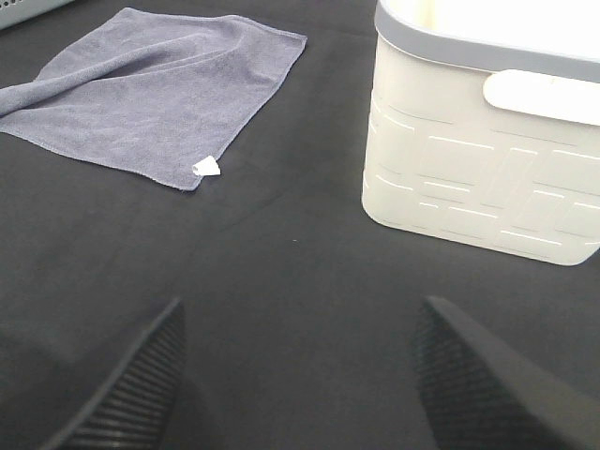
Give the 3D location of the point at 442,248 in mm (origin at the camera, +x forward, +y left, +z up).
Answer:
(442, -133, -37)

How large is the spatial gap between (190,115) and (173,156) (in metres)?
0.069

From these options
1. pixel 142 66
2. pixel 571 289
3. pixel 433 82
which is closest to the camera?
pixel 433 82

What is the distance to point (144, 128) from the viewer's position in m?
0.541

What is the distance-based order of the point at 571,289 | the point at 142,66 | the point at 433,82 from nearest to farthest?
the point at 433,82
the point at 571,289
the point at 142,66

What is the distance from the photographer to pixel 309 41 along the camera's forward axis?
67.8cm

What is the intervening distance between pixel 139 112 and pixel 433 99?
1.234 ft

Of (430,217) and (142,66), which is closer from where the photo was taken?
(430,217)

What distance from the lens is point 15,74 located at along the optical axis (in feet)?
1.895

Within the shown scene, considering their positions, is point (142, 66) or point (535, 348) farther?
point (142, 66)

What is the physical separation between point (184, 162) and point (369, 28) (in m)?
0.371

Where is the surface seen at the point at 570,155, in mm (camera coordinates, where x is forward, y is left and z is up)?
(323, -184, 37)

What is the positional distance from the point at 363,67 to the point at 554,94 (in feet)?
1.234

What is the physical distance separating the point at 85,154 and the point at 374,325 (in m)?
0.359

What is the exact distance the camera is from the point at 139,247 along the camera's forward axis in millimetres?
441

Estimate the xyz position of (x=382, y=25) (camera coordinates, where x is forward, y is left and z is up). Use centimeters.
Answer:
(29.8, -5.2, 11.6)

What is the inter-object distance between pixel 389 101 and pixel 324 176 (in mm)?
178

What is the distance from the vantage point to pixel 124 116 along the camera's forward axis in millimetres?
559

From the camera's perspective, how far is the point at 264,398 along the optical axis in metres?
0.351

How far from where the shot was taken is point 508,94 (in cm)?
29.7

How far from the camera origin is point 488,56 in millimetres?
282

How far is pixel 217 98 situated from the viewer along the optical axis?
58.4 centimetres
